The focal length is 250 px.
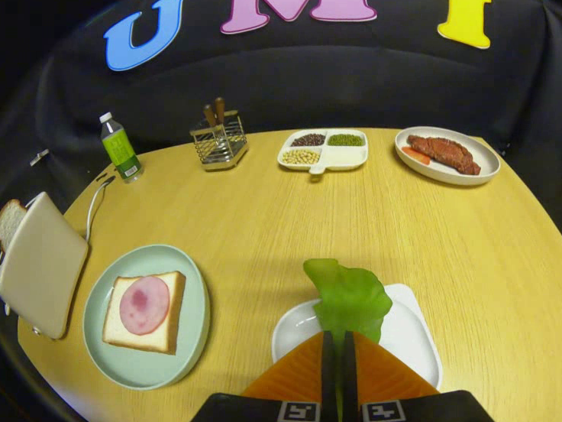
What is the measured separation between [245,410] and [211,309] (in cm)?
20.6

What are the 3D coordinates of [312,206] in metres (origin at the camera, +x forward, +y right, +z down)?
(0.348, 0.044, -0.007)

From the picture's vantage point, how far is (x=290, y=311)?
0.211 m

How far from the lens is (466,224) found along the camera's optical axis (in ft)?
0.861

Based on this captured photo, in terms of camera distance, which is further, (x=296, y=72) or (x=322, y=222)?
(x=296, y=72)

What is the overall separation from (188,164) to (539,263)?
2.266 feet

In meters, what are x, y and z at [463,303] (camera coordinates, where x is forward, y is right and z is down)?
(0.183, 0.177, 0.103)

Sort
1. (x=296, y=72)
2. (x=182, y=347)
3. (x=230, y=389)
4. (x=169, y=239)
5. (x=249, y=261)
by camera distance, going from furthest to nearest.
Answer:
(x=296, y=72)
(x=169, y=239)
(x=249, y=261)
(x=182, y=347)
(x=230, y=389)

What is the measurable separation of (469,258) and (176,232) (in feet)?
1.323

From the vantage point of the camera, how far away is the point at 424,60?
42.8 centimetres

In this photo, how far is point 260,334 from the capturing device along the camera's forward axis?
214 millimetres

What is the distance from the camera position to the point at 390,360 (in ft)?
0.293

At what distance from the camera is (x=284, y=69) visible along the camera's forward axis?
20.39 inches

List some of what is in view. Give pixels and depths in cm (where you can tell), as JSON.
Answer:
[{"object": "green-labelled bottle", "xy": [119, 147]}, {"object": "pale green plate", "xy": [194, 335]}, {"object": "round pink ham slice", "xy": [144, 310], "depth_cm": 23.1}, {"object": "cream toaster", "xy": [42, 262]}, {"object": "wooden table", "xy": [473, 259], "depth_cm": 21.9}, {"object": "leafy greens", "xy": [347, 297]}]

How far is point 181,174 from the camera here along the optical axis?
525mm

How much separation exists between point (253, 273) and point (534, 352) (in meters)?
0.328

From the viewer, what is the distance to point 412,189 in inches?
13.32

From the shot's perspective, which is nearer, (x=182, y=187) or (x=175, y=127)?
(x=182, y=187)
